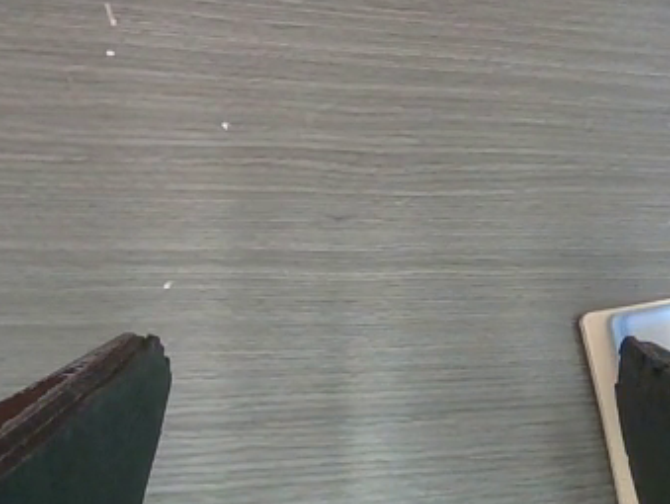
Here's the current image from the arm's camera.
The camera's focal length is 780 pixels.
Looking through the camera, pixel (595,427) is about 13.3in away.
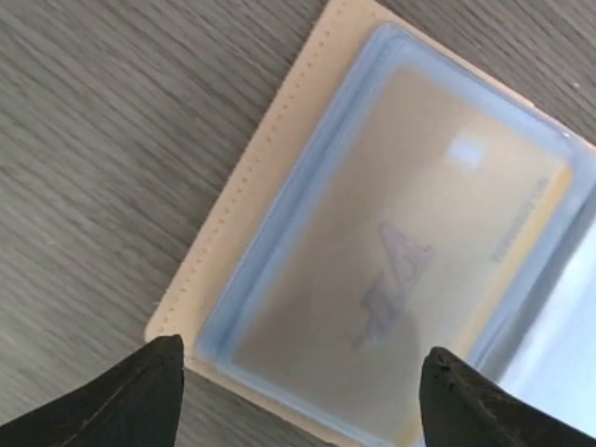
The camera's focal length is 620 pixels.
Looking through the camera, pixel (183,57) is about 6.3in away.
